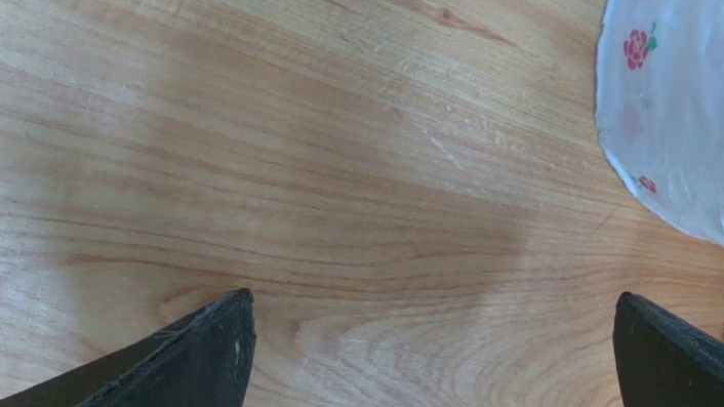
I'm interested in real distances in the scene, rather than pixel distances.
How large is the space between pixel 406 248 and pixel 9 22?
9.4 cm

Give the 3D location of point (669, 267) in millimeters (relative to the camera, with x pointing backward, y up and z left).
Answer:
(-185, -19, -90)

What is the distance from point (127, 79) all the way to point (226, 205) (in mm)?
32

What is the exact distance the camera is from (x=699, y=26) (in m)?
0.131

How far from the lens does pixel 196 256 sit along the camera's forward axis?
0.497ft

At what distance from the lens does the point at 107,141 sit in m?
0.142

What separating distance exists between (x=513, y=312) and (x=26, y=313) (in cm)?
11.4

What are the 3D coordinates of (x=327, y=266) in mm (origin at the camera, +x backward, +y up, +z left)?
(-159, -15, 8)

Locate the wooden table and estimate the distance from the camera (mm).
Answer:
[156,35], 140 mm

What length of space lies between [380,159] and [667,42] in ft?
0.226

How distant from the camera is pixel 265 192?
15.2 cm

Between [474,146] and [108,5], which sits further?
[474,146]

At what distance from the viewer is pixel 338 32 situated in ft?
0.488

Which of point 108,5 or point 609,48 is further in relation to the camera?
point 609,48

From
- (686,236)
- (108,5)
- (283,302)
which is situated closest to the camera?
(108,5)

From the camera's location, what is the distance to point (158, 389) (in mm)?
99

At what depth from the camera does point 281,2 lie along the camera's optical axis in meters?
0.145

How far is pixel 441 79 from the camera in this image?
0.515 feet
